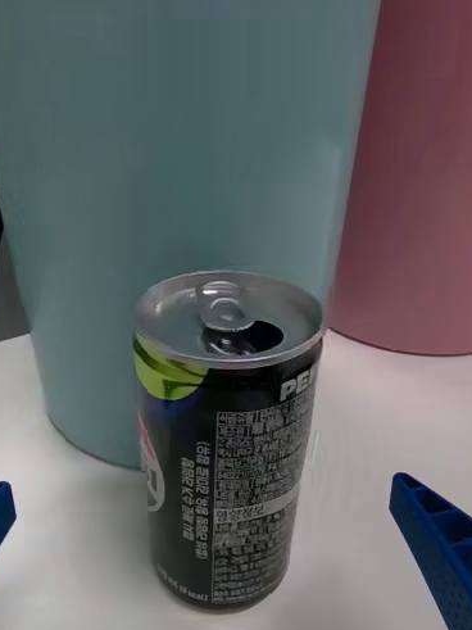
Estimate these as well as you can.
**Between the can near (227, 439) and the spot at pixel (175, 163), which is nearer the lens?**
the can near (227, 439)

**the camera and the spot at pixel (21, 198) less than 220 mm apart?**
yes

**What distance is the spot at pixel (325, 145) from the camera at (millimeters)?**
175 mm

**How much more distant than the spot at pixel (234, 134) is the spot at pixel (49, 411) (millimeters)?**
87 mm

